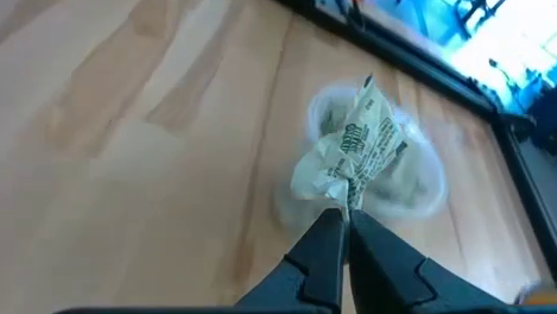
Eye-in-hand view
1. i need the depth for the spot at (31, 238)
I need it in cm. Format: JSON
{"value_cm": 20.4}
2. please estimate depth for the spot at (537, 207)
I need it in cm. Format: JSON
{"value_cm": 44.6}
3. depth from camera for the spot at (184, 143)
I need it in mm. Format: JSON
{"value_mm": 285}
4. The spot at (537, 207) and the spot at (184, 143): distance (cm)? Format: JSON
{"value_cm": 42.4}
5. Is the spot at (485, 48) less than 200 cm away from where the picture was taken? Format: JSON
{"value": false}
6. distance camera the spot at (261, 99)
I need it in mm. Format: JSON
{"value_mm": 357}
